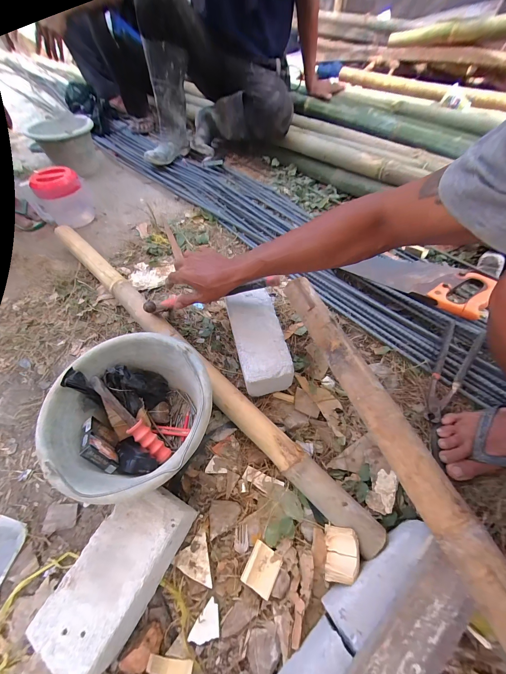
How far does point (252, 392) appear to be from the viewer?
1.756ft

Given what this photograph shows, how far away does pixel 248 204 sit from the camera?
94.1 centimetres

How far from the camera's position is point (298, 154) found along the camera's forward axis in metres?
1.05

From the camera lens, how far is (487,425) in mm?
473

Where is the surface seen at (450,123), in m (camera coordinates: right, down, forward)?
(0.763, -0.824, 1.009)

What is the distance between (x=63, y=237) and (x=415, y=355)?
3.303 ft

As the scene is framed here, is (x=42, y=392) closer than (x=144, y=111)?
Yes

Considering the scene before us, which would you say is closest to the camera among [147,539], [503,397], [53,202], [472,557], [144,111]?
[472,557]

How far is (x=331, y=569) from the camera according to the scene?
39.9cm

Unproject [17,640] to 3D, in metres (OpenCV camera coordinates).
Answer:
(-0.339, 0.437, 0.377)

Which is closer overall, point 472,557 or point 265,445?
point 472,557

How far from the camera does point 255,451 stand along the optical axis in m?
0.52

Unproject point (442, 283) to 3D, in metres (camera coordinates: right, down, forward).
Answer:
(0.444, -0.125, 0.613)

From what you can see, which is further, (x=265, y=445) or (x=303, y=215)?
(x=303, y=215)

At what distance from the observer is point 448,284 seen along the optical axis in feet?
2.00

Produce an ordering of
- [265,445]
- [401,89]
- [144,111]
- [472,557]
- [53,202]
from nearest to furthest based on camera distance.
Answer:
[472,557], [265,445], [53,202], [401,89], [144,111]

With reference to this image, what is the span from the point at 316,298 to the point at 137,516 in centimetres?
48.8

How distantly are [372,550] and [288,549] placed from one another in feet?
0.43

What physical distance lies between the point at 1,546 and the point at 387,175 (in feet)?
4.32

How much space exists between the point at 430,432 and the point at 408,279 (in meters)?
0.36

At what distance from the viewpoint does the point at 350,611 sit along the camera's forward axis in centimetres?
34.1

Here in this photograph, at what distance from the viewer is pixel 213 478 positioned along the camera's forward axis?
49.9 cm

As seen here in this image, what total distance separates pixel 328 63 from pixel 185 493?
2.11m
